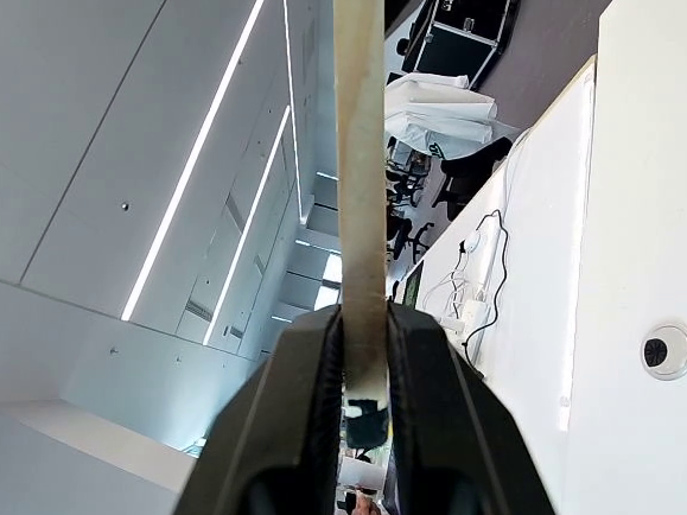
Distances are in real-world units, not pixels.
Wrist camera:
Q1. Kindly provide the distance between the spot at x=649, y=43 and the spot at x=377, y=169.
A1. 65.0 cm

Q2. I'd like the distance from the camera to the spot at x=649, y=43.
A2. 50.1 cm

Q3. which one closer to camera, the spot at x=341, y=43 or the spot at x=315, y=398?
A3. the spot at x=315, y=398

Q4. How far is it from the spot at x=633, y=260 over to the spot at x=315, y=398?
A4. 49.6 cm

Q5. Please report the distance between the lens and the spot at x=406, y=124.
A5. 193.9 cm

Q6. Which one is more in the foreground, the spot at x=548, y=116 or the spot at x=377, y=169?
A6. the spot at x=377, y=169

Q7. How far is the spot at x=633, y=260 from me, looking through this camera?
A7. 41.3 cm

